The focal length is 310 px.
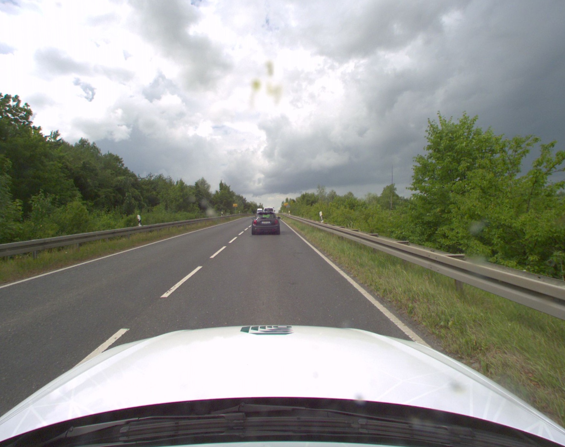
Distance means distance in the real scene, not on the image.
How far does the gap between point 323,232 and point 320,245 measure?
4.62m

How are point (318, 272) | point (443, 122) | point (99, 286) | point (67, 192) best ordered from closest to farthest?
point (99, 286) < point (318, 272) < point (443, 122) < point (67, 192)

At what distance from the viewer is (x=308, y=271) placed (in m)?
7.70

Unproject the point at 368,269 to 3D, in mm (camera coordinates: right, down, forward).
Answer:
(1844, 982, 6993)

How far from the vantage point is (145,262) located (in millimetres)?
9143

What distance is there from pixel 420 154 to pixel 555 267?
6.16m

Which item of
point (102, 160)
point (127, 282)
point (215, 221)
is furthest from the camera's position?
point (102, 160)

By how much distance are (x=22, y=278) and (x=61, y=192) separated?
1993 cm

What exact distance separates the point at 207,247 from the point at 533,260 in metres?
9.92

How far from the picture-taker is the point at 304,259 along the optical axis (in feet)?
31.3

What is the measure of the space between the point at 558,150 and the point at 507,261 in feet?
7.98

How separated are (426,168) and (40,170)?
24.5 m

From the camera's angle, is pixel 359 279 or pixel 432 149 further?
pixel 432 149

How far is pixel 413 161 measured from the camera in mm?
11009

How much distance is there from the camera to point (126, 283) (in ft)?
21.2

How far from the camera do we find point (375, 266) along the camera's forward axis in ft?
23.2

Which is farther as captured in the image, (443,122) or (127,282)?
(443,122)

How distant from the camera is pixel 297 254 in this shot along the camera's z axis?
1073 cm

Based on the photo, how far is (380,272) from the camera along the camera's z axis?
672cm

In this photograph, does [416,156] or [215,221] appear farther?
[215,221]

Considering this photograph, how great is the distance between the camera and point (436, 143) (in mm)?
10054

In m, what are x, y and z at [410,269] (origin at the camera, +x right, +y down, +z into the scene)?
(2.59, 0.92, 6.66)

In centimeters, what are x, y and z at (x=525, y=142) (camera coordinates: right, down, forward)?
(514, -171, 694)
